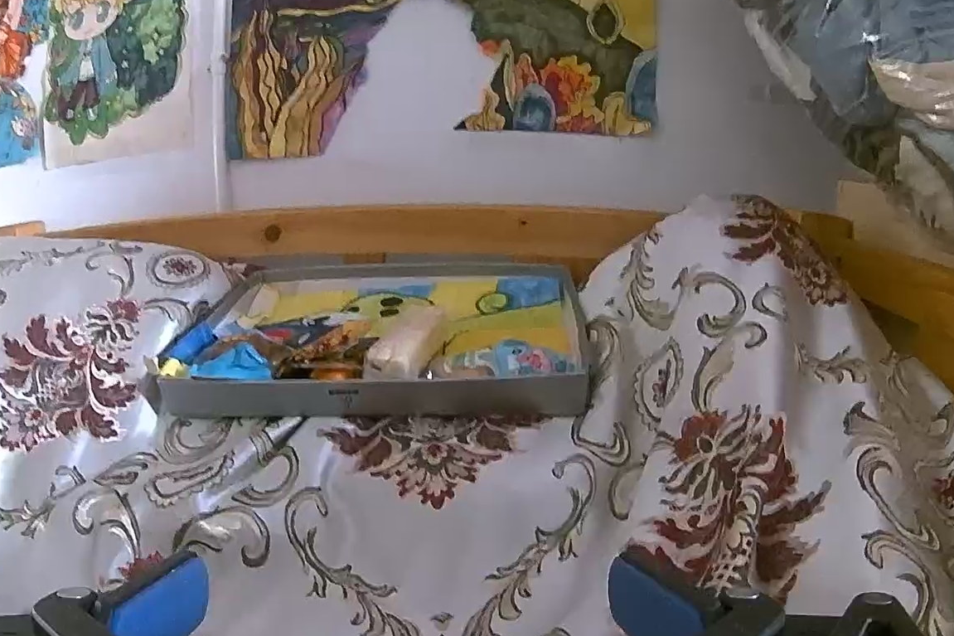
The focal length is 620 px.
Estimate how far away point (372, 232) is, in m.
0.679
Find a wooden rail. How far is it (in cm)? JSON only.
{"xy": [402, 230], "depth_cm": 67.2}
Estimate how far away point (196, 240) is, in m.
0.707
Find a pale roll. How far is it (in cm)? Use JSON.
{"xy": [406, 347], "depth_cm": 47.5}
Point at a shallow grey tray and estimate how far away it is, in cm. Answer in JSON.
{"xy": [369, 402], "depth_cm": 47.3}
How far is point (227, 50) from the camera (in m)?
0.681
